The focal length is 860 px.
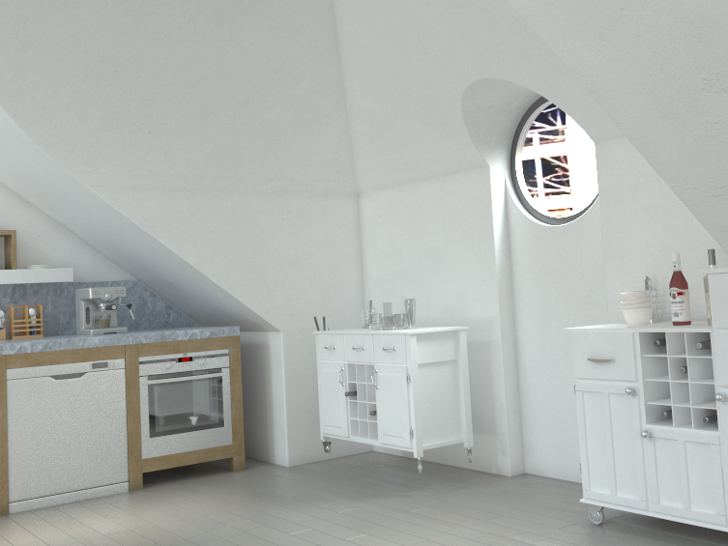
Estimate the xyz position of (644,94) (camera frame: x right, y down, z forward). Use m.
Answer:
(0.77, -0.49, 2.33)

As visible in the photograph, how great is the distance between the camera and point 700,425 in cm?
365

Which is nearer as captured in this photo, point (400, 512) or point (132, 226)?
point (400, 512)

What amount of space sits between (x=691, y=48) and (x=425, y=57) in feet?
8.97

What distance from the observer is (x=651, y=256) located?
4.32 metres

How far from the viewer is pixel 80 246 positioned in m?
6.22

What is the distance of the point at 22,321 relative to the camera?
5.77 meters

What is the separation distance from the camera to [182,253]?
5.49 m

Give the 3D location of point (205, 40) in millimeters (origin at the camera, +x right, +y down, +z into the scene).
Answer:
(-876, -1287, 4673)

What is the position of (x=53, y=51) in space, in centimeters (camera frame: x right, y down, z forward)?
(-162, -115, 441)

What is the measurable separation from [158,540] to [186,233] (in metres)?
2.02

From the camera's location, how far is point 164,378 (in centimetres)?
555

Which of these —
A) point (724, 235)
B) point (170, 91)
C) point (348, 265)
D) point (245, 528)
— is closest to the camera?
point (724, 235)

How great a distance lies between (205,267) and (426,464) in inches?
76.3

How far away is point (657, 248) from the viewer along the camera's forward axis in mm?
4291

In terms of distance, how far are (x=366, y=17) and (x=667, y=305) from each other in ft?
7.32

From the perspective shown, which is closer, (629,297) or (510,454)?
(629,297)

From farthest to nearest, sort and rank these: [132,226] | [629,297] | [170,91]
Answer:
1. [132,226]
2. [170,91]
3. [629,297]

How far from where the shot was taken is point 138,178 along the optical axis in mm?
5321

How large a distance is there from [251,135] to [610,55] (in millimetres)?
3485

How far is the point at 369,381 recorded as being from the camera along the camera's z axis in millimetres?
5248

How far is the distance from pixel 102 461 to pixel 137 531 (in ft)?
3.22
